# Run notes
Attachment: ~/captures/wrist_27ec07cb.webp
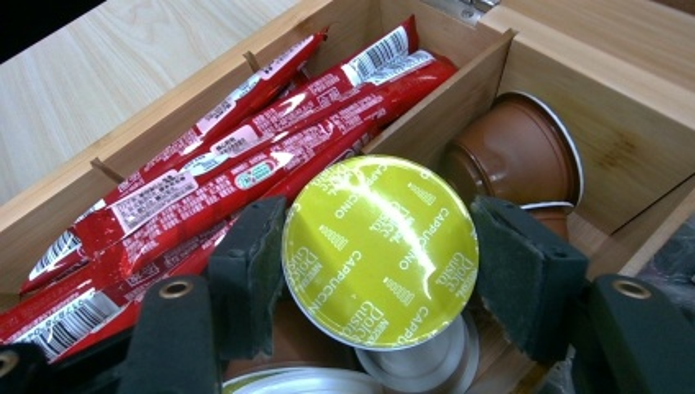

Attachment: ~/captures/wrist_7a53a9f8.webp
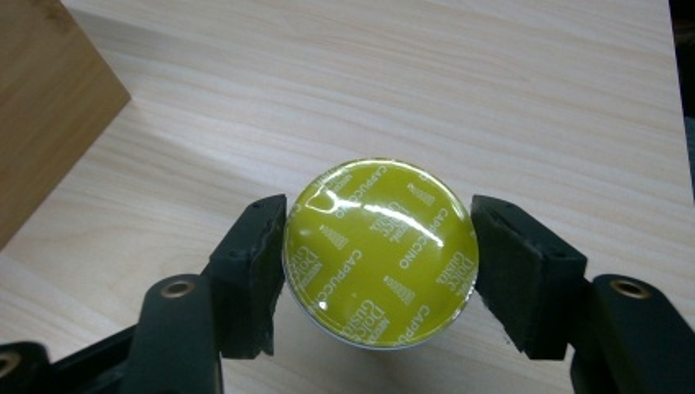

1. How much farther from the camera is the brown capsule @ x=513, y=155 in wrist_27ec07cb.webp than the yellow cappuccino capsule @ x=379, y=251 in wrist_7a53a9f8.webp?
1.6 inches
